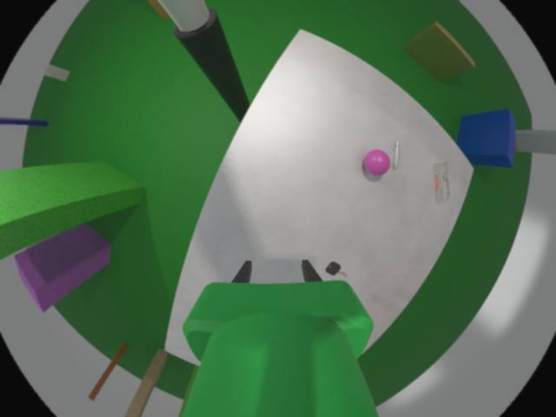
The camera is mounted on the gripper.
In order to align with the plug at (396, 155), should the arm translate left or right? right
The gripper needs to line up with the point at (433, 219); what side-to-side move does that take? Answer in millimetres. 336 right
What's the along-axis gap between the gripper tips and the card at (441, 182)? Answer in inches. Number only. 5.1
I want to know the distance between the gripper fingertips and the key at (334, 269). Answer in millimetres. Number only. 184
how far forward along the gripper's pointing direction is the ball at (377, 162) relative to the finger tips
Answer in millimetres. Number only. 87
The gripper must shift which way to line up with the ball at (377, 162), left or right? right
